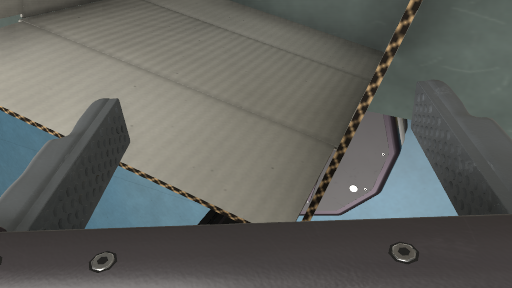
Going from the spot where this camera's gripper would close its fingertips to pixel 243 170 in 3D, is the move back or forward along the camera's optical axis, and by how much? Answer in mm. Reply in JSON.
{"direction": "forward", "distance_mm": 60}

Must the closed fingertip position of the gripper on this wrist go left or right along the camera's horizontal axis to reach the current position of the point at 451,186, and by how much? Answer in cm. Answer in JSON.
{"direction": "right", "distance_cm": 5.4}

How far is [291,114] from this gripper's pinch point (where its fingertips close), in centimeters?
11.7

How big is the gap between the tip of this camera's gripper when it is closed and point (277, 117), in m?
0.109

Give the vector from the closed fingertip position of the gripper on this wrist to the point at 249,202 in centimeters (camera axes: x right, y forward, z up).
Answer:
(-0.7, 4.2, -4.0)

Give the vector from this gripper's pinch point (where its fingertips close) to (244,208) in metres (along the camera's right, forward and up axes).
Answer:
(-0.009, 0.038, -0.042)

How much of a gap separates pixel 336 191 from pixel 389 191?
0.318 metres

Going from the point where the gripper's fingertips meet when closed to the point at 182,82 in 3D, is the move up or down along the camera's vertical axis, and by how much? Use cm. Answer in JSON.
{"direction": "up", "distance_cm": 2.9}

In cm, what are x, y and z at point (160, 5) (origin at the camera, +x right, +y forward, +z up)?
(-9.2, 41.0, 13.3)

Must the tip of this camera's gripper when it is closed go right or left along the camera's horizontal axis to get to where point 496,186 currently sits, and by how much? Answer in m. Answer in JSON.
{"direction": "right", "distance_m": 0.054}

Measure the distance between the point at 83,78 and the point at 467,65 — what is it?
34.0cm

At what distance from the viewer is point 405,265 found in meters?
0.067

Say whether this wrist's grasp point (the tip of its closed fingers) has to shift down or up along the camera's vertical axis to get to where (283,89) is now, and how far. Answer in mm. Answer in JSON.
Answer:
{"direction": "up", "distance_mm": 27}

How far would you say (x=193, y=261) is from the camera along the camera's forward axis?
7.1 cm

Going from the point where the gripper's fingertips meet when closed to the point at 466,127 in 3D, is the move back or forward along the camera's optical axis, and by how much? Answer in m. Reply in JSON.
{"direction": "back", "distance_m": 0.040}

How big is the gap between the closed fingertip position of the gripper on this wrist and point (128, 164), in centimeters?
8.5

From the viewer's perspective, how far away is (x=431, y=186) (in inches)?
52.46

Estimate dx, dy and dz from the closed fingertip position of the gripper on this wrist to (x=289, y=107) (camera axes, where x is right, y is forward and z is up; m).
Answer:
(0.019, 0.123, 0.013)

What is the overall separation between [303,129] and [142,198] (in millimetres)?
1727

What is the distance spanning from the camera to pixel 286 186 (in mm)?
219
